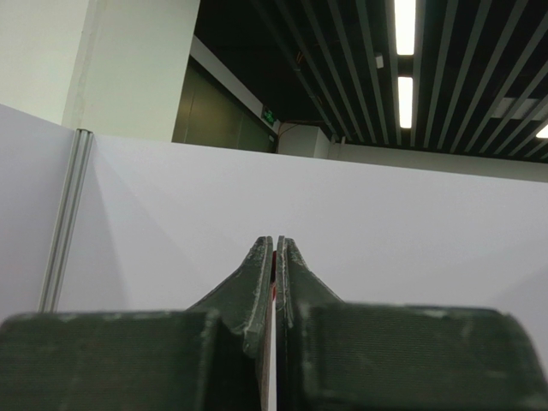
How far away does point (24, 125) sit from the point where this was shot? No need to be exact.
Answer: 85 centimeters
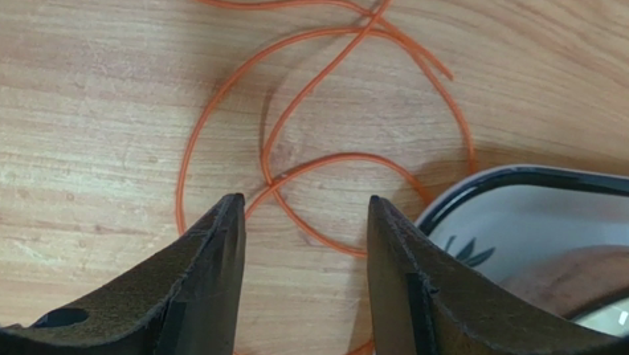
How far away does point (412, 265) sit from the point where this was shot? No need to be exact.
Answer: 10 centimeters
